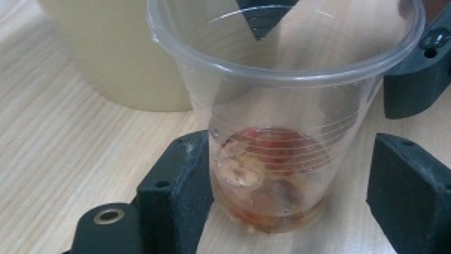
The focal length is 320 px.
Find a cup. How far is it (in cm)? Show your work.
Position in the image: (312, 53)
Opposite edges: (285, 6), (285, 230)
Span in the image = 230 − 6 = 224 px
True span ≈ 9.1 cm
Depth = focal length × true span / span in the image = 320 × 9.1 / 224 = 13.0 cm
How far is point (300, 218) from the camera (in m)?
0.139
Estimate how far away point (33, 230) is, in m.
0.143
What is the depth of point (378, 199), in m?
0.098
